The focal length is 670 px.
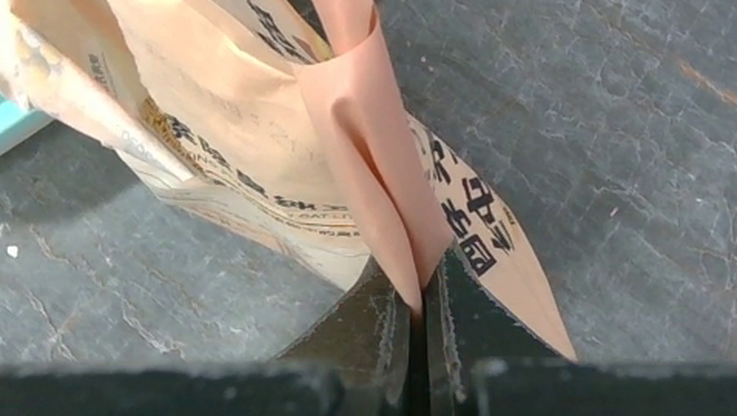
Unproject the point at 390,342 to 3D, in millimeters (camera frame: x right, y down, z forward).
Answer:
(3, 17, 85)

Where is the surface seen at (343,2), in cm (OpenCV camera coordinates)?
(-0.3, -2.8, 8.9)

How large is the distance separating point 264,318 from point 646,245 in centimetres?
23.9

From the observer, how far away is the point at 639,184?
404mm

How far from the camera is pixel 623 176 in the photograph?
15.91 inches

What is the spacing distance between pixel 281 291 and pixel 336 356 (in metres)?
0.332

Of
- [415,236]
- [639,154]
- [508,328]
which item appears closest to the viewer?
[508,328]

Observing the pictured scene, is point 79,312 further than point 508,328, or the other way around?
point 79,312

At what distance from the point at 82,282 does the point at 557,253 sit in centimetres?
28.5

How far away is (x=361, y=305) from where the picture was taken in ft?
0.324

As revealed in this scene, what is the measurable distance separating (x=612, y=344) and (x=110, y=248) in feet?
1.017

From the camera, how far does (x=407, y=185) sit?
0.104 m

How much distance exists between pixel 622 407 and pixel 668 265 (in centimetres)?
41.2

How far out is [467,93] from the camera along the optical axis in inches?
15.97

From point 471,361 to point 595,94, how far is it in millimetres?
363

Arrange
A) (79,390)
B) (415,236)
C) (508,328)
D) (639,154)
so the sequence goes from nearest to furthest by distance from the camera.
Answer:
(79,390) < (508,328) < (415,236) < (639,154)

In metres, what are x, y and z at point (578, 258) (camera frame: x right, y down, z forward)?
(0.131, 0.031, 0.405)

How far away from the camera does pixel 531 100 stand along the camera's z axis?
0.405 m

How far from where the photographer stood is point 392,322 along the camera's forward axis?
93mm

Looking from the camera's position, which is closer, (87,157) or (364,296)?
(364,296)

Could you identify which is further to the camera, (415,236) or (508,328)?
(415,236)

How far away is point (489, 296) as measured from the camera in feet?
0.333

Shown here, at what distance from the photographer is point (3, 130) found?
31.1 centimetres
